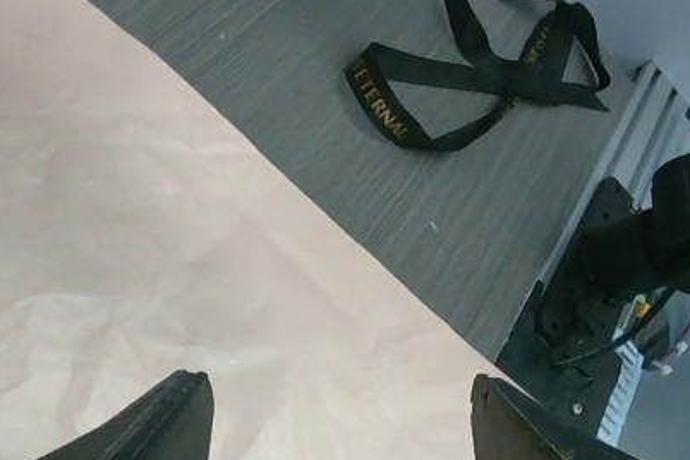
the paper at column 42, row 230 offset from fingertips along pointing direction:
16.6 cm
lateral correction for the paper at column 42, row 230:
left: 15.5 cm
